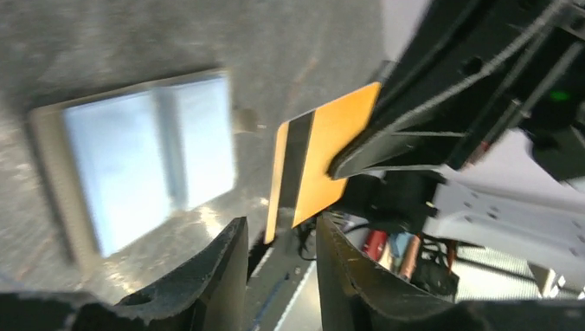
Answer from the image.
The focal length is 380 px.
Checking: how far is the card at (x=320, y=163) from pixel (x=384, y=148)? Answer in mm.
Around 38 millimetres.
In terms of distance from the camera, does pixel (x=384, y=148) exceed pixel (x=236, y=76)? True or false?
False.
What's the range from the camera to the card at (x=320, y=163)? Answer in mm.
Around 179 millimetres.
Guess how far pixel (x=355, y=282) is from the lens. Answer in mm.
Around 82 millimetres.
